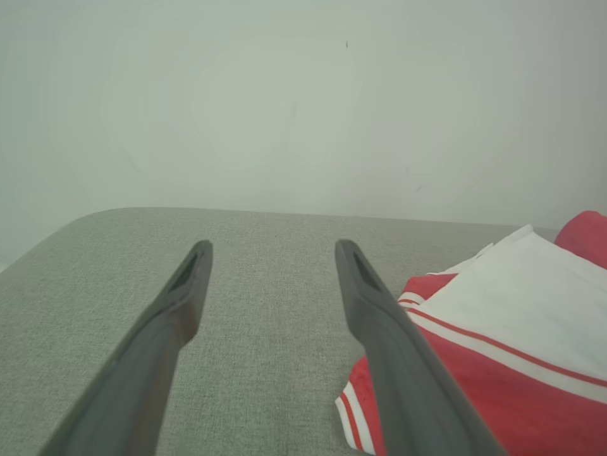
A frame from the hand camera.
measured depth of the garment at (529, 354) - 7.9 inches
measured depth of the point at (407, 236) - 16.8 inches
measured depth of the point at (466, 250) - 15.9 inches
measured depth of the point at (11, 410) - 6.8 inches
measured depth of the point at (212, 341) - 9.3 inches
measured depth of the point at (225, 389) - 8.0 inches
